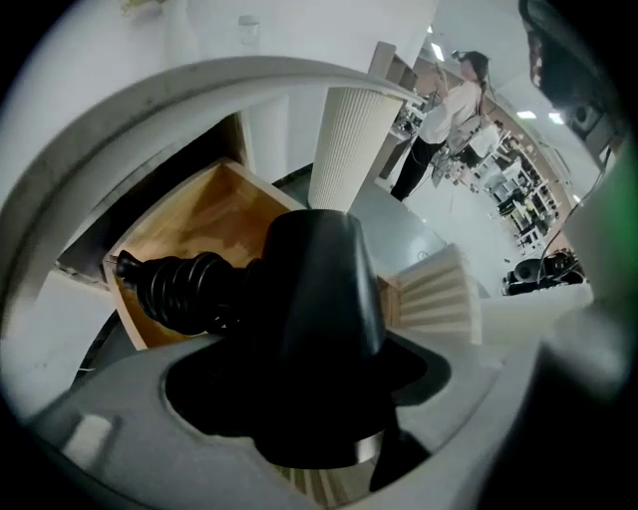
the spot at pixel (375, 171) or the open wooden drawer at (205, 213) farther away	spot at pixel (375, 171)
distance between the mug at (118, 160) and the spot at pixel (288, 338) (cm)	Not visible.
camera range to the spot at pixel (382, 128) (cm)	44
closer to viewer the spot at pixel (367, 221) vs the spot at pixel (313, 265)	spot at pixel (313, 265)
